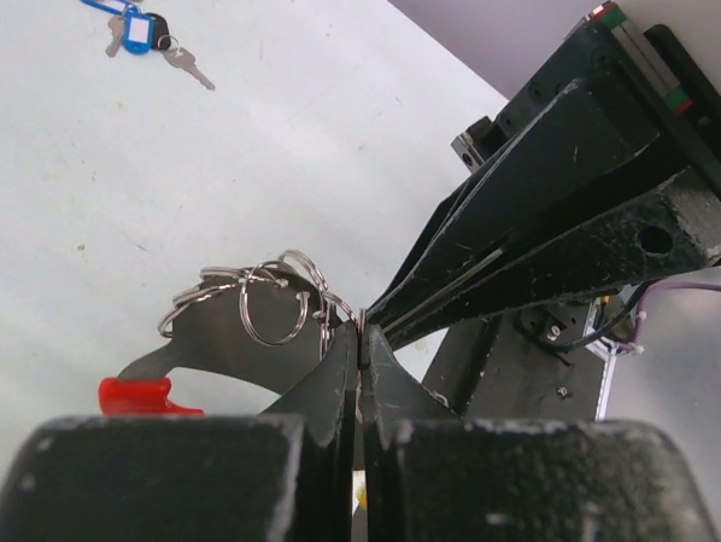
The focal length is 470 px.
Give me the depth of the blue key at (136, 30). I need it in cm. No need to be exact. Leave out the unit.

41

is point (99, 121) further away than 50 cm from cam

No

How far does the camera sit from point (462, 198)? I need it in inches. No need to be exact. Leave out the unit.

6

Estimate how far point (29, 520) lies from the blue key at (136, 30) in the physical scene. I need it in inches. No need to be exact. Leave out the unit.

19

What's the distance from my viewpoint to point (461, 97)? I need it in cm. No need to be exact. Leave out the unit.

59

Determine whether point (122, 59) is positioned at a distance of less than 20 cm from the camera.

No

